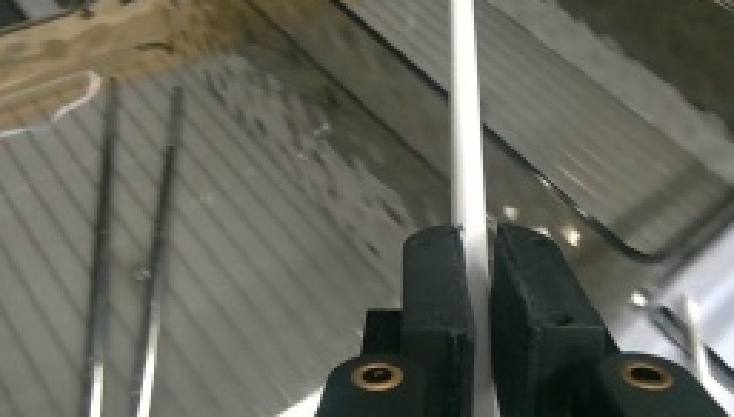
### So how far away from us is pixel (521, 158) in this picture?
194 mm or so.

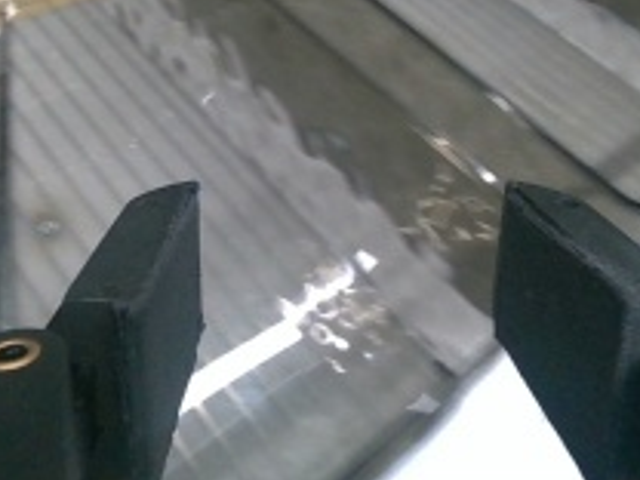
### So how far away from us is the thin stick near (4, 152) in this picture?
236 mm or so.

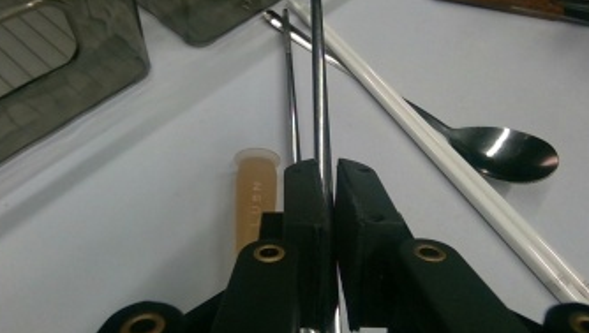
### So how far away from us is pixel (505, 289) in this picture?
172 mm or so.

